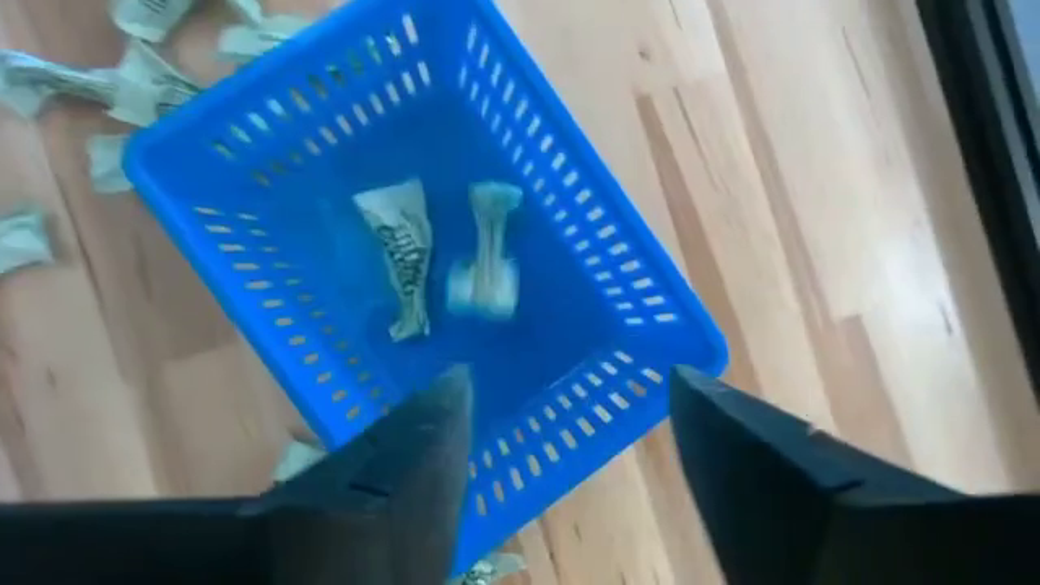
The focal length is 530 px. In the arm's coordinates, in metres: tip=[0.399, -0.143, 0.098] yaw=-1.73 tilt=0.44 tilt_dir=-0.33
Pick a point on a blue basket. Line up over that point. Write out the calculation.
Blue basket: pixel (402, 95)
Where the gripper would land: (534, 359)
Gap right in the image ≈ -0.051 m
Gap up in the image ≈ 0.098 m
Image right, in the arm's axes = (cos(yaw), sin(yaw)) = (cos(-1.73), sin(-1.73)) = (-0.159, -0.987)
Image up, in the arm's axes = (-sin(yaw), cos(yaw)) = (0.987, -0.159)
Move = gap right * image right + gap up * image up = -0.051 * (-0.159, -0.987) + 0.098 * (0.987, -0.159) = (0.105, 0.035) m
Goal = tip + move = (0.399, -0.143) + (0.105, 0.035) = (0.504, -0.108) m
Distance to move = sqrt(0.105^2 + 0.035^2) = 0.111 m
Lined up before moving (within 0.02 m)? 0.111 >= 0.02, so no
